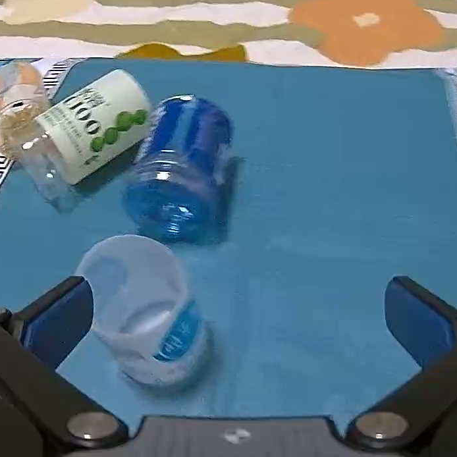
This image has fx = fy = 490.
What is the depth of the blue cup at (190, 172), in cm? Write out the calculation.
Real size: about 6.4 cm
Edges: (136, 158), (228, 182)
Apparent size = sqrt((228 - 136)^2 + (182 - 158)^2) = 95 px
Depth = focal length * real size / apparent size = 490 * 6.4 / 95 = 33.0 cm
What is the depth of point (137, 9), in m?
0.927
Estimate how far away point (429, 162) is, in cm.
36.7
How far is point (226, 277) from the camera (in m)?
0.315
